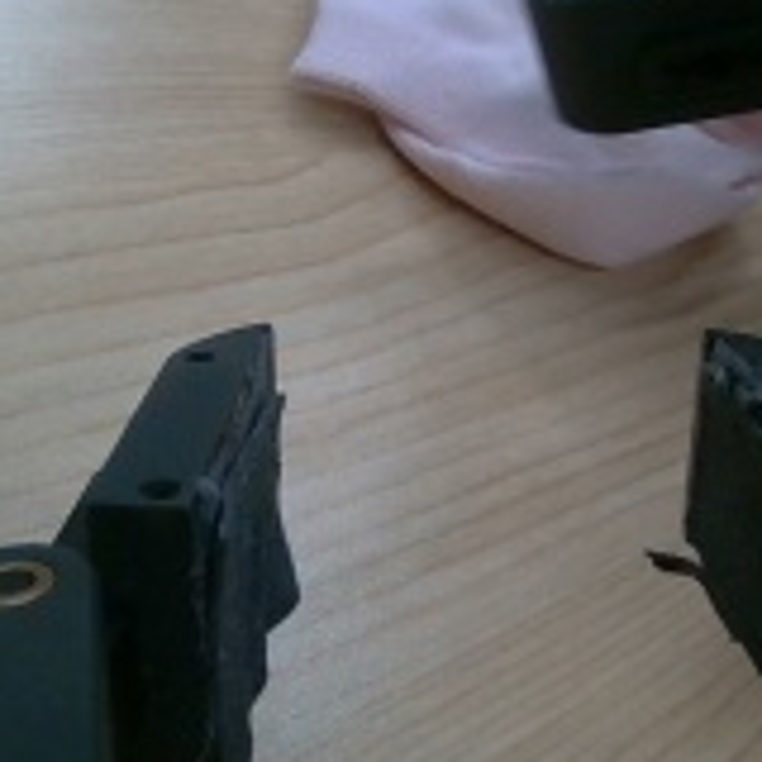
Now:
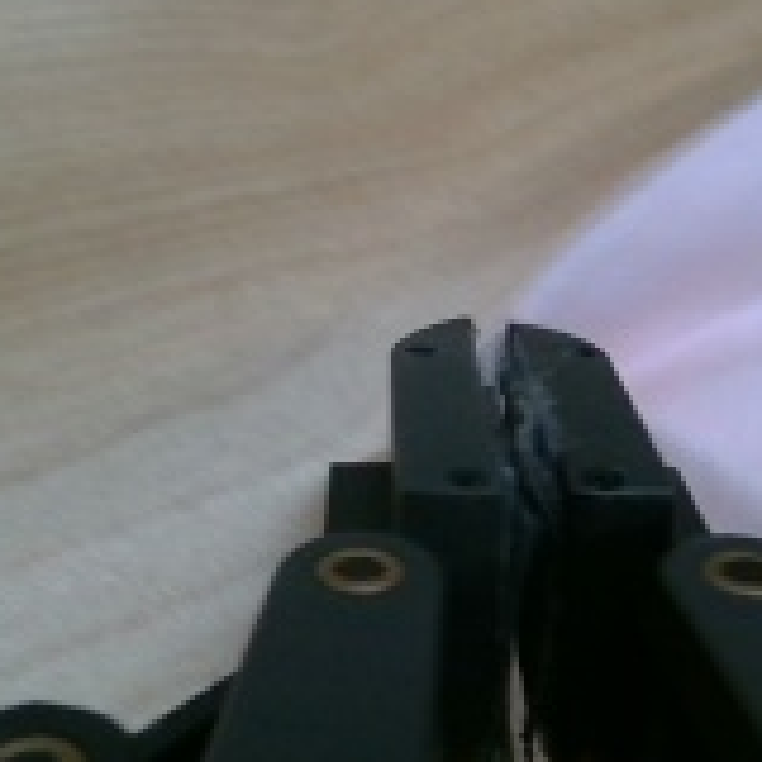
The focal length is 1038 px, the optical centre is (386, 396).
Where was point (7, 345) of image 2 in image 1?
[114, 137]
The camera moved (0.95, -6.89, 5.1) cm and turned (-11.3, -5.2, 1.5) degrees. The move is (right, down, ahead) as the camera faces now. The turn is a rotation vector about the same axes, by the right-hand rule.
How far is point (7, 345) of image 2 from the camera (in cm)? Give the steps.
Match in image 1: (114, 137)
Lens distortion: small
Corrected for the turn = (114, 137) rotated by (11.3, 5.2, -1.5) degrees = (187, -80)
Disparity in y = -80 - 345 = -425 px
Pixels from centre = -80 - 396 = -476 px
Depth = (focal length * move down - pixels from centre * move ahead) / disparity = (1038 * (-6.89) - (-476) * 5.1) / (-425) = (-7151.82 - (-2427.6)) / (-425) = -4724.22 / (-425) = 11.1 cm
